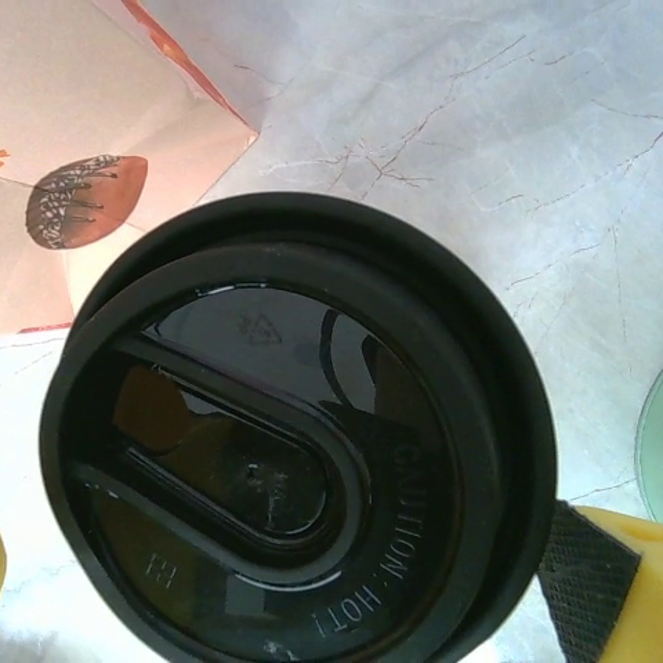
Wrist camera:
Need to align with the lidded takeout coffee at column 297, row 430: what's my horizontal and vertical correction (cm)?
Right: 0.4 centimeters, then up: 2.1 centimeters
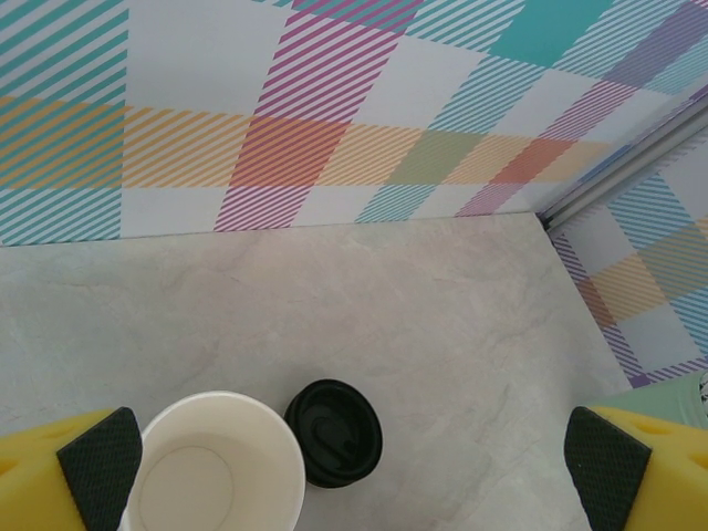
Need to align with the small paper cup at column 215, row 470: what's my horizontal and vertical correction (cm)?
Left: 9.4 centimeters, then down: 19.2 centimeters
